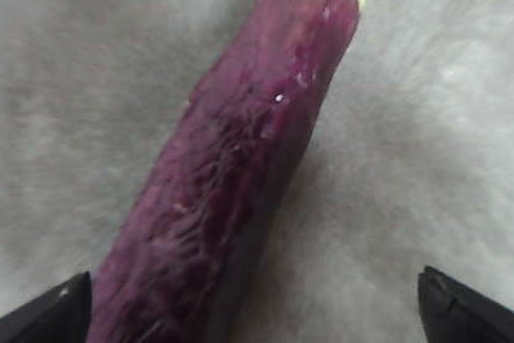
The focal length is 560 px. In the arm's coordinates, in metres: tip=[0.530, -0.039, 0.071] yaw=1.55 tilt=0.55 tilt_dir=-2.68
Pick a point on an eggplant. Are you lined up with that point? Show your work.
Eggplant: pixel (222, 212)
Spot straight below the gripper: (299, 277)
Offset right in the picture ~ -0.014 m
Offset up in the picture ~ 0.019 m
Picture right, in the arm's axes = (cos(yaw), sin(yaw)) = (cos(1.55), sin(1.55)) = (0.021, 1.000)
Picture up, in the arm's axes = (-sin(yaw), cos(yaw)) = (-1.000, 0.021)
Move = offset right * picture right + offset up * picture up = -0.014 * (0.021, 1.000) + 0.019 * (-1.000, 0.021) = (-0.019, -0.014) m
Goal = tip + move = (0.530, -0.039) + (-0.019, -0.014) = (0.511, -0.053) m
Distance to move = sqrt((-0.019)**2 + (-0.014)**2) = 0.024 m
Lined up (within 0.02 m)? 0.024 >= 0.02, so no
